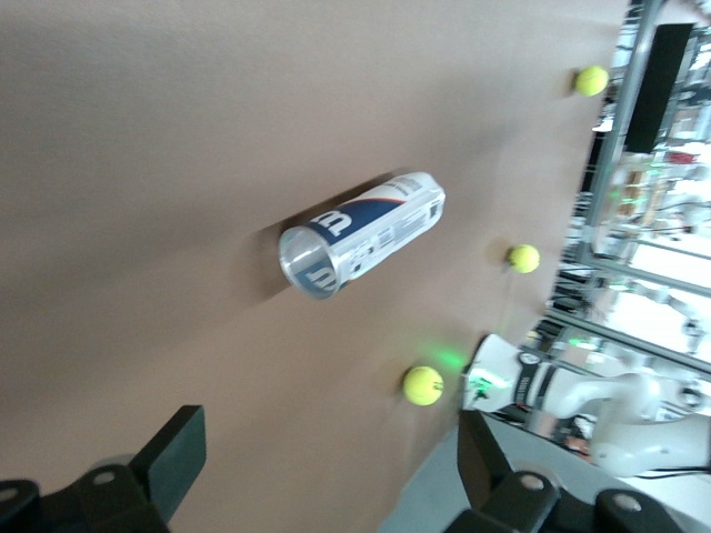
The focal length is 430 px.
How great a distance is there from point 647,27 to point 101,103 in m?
2.104

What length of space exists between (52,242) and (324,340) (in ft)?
1.068

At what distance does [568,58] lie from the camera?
95.9cm

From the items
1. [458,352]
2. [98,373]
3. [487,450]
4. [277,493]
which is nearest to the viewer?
[487,450]

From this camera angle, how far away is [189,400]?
0.395 metres

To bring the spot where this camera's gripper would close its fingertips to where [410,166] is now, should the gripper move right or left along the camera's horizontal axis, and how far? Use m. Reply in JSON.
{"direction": "right", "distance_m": 0.079}

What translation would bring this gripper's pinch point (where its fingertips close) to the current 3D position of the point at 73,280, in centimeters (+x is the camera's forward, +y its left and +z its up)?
(12.1, 18.0, 5.6)

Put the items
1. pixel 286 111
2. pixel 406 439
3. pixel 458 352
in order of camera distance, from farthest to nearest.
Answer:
1. pixel 458 352
2. pixel 406 439
3. pixel 286 111

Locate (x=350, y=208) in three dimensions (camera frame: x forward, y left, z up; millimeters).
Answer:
(437, 9, 64)

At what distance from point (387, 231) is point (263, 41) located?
206 mm

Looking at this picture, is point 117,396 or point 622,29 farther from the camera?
point 622,29

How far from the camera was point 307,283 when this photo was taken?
421 millimetres

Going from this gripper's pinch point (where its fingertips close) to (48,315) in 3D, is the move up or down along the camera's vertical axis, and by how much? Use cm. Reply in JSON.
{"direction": "up", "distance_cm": 3.3}

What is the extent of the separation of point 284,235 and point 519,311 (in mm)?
1074

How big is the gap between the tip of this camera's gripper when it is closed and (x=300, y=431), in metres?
0.422

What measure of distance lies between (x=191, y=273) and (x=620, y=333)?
161.3 centimetres

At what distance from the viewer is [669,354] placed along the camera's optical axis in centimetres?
143.5

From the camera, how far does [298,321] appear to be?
1.596ft

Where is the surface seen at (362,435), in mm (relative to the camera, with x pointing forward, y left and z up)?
(705, -6, -270)

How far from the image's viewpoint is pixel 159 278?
0.334 meters

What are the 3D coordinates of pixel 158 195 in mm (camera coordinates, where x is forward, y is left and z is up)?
(313, 147, 55)

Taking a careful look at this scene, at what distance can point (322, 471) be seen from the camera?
2.081 ft

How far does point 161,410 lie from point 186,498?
120 mm

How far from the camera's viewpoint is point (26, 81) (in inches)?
9.27

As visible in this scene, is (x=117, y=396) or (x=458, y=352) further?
(x=458, y=352)

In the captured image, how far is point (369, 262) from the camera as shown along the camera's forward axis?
1.436 feet

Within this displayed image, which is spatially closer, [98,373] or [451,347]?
[98,373]
